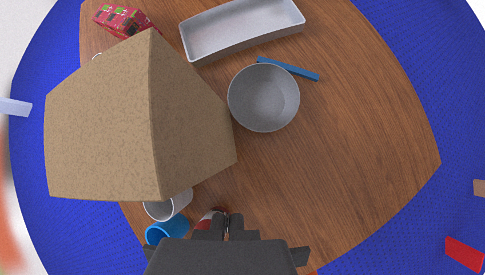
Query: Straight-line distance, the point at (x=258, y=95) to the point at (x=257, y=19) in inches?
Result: 6.1
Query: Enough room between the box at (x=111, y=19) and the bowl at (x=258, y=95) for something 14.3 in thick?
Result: No
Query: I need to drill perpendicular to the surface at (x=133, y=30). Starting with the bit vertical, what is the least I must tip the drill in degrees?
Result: 90
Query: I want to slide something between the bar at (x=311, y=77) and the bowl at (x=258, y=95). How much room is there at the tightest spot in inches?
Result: 0.6
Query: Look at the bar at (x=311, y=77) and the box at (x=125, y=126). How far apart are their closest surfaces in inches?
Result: 3.6
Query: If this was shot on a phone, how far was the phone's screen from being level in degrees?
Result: 7
